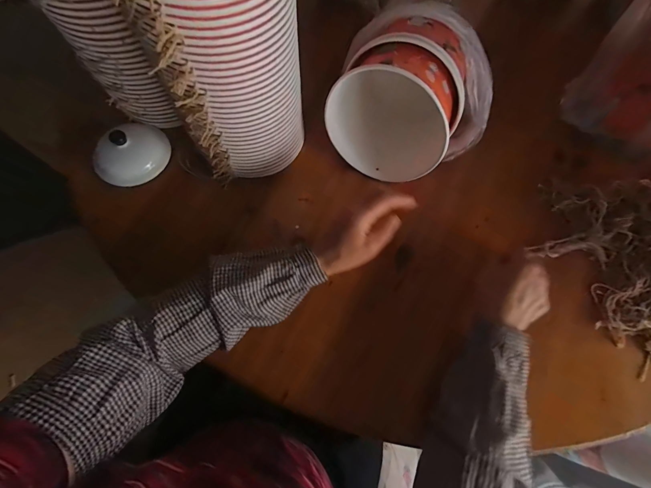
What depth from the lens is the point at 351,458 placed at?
47.2 cm

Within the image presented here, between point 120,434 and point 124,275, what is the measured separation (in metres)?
0.206

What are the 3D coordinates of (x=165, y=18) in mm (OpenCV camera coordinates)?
(-126, -178, 236)

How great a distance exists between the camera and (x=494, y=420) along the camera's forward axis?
0.294 m

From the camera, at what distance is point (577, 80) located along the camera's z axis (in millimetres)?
517

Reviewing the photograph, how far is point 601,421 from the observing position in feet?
1.179

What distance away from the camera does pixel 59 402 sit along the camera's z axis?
229 millimetres

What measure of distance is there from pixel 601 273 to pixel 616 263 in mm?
27

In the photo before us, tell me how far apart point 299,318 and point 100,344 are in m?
0.205

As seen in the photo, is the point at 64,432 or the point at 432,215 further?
the point at 432,215

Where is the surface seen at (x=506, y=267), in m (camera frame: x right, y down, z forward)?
(0.221, 0.029, 0.366)

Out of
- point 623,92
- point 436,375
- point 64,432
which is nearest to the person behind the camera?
point 64,432

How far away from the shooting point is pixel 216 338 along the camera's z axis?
338 mm

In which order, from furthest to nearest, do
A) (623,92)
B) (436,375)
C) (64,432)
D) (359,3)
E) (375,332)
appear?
(359,3)
(623,92)
(375,332)
(436,375)
(64,432)

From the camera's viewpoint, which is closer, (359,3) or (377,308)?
(377,308)

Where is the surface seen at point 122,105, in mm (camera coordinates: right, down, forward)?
(-297, -202, 440)

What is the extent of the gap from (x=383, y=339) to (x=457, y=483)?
0.504ft

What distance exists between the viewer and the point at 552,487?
61.5cm

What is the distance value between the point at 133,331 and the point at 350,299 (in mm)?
247

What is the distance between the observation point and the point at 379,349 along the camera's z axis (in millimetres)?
382

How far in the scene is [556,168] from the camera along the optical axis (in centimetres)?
46.8

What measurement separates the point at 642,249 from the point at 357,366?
0.426 metres

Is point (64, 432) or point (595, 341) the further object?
point (595, 341)
